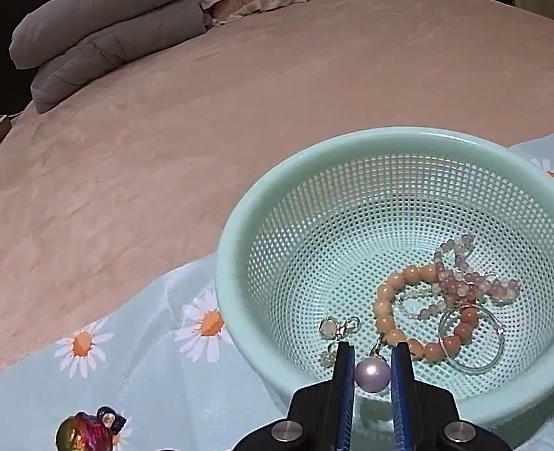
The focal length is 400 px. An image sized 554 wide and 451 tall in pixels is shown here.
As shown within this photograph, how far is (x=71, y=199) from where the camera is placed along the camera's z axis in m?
0.51

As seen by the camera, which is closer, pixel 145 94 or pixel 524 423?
pixel 524 423

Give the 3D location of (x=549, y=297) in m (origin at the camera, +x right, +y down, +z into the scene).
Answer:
(0.157, 0.041, 0.189)

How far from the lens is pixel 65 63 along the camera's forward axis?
3.313ft

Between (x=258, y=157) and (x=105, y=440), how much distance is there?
0.31 metres

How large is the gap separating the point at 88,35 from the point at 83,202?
0.81 m

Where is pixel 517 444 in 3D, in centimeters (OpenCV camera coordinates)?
(12.4, 11.8, 16.0)

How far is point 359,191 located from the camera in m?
0.28

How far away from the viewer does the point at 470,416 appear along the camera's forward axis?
119mm

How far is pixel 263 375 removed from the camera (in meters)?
0.16

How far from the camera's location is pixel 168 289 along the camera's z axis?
297 mm

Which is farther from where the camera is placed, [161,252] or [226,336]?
[161,252]

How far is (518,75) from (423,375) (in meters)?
0.46

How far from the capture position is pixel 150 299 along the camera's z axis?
29.8 centimetres

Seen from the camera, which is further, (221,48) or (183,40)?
(183,40)

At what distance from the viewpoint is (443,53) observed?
546mm

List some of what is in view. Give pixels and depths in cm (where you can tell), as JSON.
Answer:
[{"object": "beige bed cover", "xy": [242, 95], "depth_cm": 57.5}, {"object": "glossy pearl bead", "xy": [374, 374], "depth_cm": 11.4}, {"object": "round mint-green plastic basket", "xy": [268, 237], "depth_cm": 24.8}, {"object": "daisy-print cloth", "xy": [127, 372], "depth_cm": 26.7}, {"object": "mint-green perforated plastic basket", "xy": [307, 198], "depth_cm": 26.9}, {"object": "thin shiny metal ring", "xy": [471, 343]}]

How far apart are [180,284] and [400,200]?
180 mm
